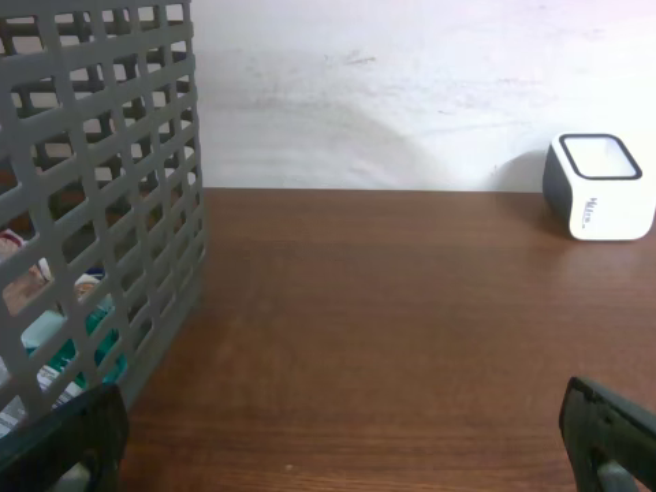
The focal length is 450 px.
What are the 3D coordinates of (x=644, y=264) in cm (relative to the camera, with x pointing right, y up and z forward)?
(32.6, -1.9, 44.0)

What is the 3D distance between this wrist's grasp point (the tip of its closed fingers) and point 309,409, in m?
0.227

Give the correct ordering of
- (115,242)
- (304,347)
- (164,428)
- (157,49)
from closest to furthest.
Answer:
(115,242) → (157,49) → (164,428) → (304,347)

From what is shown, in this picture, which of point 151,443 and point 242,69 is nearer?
point 151,443

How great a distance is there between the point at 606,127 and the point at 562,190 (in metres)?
0.140

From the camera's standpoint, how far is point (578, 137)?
51.8 centimetres

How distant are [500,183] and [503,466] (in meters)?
0.432

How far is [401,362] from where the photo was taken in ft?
1.117

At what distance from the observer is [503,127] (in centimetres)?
57.0

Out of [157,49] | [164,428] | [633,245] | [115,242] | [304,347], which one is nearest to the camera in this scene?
[115,242]

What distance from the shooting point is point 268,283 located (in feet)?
1.460

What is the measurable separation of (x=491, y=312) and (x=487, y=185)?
0.278 m

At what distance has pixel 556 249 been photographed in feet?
1.555

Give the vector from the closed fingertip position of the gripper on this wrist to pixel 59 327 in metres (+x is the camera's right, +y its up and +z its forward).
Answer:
(-0.128, -0.004, 0.115)

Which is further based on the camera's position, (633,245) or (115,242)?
(633,245)

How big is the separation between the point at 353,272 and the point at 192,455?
230 mm

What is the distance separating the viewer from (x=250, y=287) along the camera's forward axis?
0.439m

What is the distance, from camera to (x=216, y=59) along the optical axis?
1.887 feet

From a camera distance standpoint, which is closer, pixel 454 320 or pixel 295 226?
pixel 454 320

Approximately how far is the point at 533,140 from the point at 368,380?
0.420 meters

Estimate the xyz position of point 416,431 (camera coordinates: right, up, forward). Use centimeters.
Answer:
(5.8, -12.1, 28.7)

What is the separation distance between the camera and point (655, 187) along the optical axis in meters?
0.455

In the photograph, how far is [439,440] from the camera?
280 mm

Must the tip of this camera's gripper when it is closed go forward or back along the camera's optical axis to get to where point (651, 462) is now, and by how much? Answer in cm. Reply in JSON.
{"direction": "back", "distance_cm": 2.9}

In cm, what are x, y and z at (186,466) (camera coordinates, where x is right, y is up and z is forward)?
(-8.7, -13.6, 27.4)

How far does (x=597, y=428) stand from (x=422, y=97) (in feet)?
1.770

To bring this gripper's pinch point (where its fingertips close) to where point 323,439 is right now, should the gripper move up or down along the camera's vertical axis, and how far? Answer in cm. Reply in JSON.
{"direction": "down", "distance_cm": 9.1}
